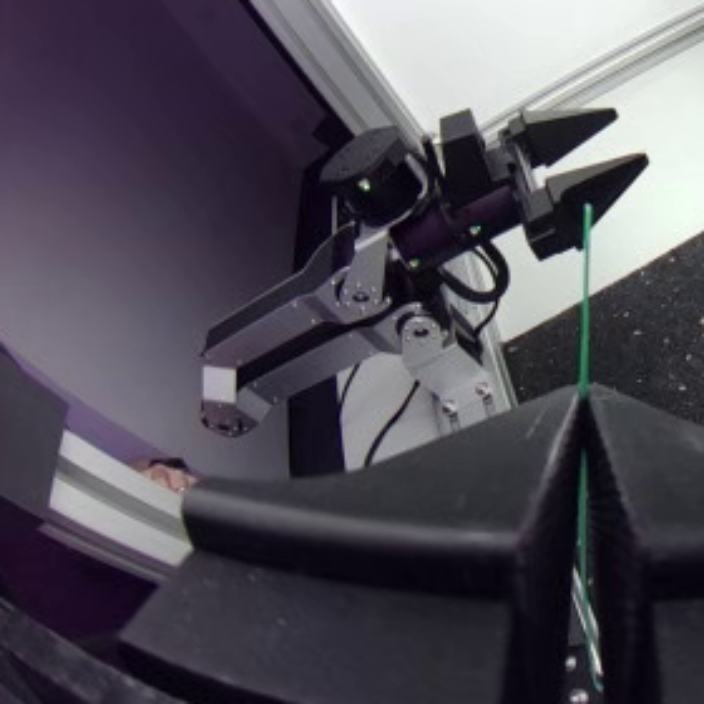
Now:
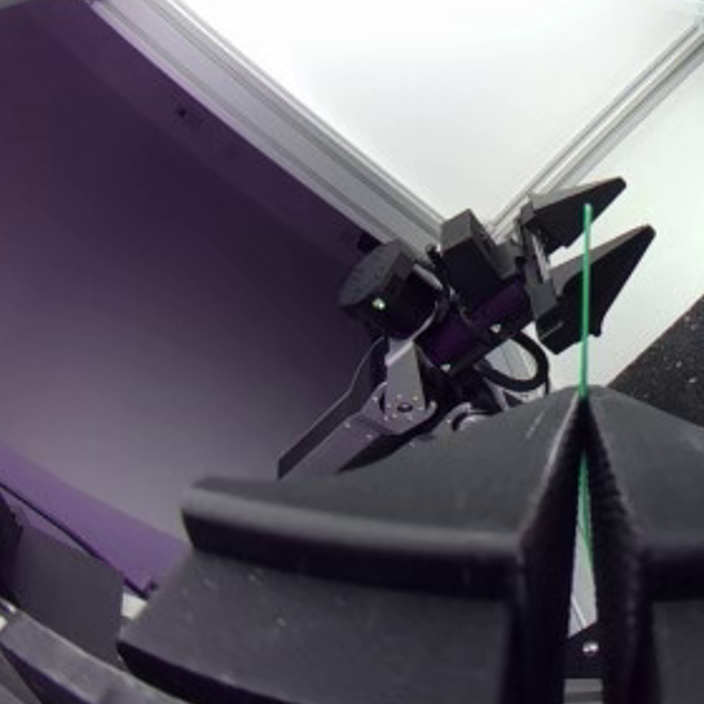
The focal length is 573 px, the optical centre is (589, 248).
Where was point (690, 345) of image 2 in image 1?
[641, 299]
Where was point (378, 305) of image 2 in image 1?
[363, 186]
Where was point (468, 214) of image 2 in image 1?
[468, 114]
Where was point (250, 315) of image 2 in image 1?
[185, 181]
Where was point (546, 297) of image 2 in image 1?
[541, 203]
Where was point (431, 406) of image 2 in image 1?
[386, 301]
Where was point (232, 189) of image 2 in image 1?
[197, 52]
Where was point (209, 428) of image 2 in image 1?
[123, 287]
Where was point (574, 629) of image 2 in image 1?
hidden
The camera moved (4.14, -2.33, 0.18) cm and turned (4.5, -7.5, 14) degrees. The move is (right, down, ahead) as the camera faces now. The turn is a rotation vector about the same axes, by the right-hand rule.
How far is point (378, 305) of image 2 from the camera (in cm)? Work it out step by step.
Match in image 1: (363, 186)
Lens distortion: too large to triangulate
Depth ~ 38.8 cm
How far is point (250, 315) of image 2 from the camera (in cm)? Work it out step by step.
Match in image 1: (185, 181)
Lens distortion: too large to triangulate
Depth ~ 183.4 cm
